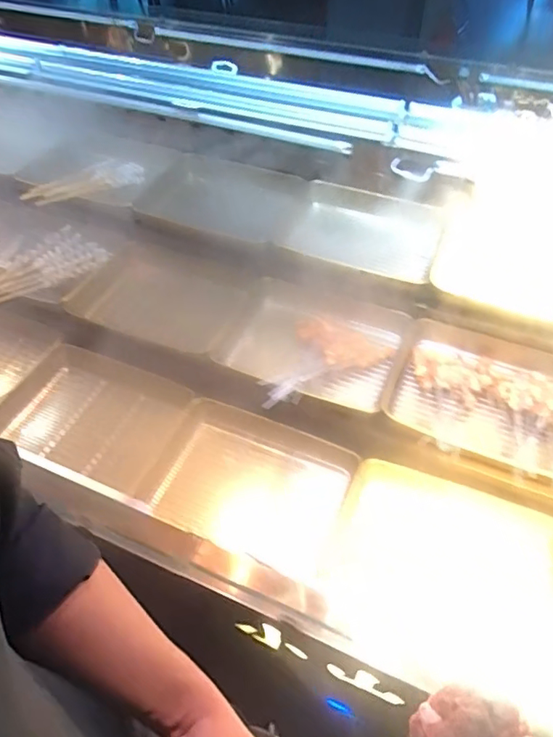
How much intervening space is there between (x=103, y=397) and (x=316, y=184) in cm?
70.7

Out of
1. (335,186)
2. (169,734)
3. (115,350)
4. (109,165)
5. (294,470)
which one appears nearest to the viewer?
(169,734)

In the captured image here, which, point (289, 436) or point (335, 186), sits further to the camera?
point (335, 186)

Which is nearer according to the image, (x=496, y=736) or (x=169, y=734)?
(x=496, y=736)

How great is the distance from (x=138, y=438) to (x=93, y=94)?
102.7 centimetres

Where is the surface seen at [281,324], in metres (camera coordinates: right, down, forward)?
(0.012, -0.093, 1.125)

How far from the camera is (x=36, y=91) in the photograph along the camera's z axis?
153.8 centimetres

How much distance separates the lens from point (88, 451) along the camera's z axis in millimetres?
1057

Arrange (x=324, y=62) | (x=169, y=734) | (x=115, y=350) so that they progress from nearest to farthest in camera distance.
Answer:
1. (x=169, y=734)
2. (x=115, y=350)
3. (x=324, y=62)

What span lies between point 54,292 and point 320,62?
1842 millimetres

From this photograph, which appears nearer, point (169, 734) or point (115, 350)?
point (169, 734)

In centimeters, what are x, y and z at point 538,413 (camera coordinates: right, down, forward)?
(46.8, 8.1, 95.3)

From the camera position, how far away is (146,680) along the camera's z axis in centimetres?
45.0

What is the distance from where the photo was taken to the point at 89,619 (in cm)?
44.6

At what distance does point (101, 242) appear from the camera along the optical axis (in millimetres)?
1387

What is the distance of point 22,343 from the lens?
124.2cm

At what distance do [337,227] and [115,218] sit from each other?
1.795 ft

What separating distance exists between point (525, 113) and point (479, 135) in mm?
124

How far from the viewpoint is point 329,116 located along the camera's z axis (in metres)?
1.27

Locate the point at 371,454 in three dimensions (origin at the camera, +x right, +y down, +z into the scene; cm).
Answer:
(17.2, 15.7, 97.1)

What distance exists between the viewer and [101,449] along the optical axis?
3.462 feet

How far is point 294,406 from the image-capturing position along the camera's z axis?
0.96 metres

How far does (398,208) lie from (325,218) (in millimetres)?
182
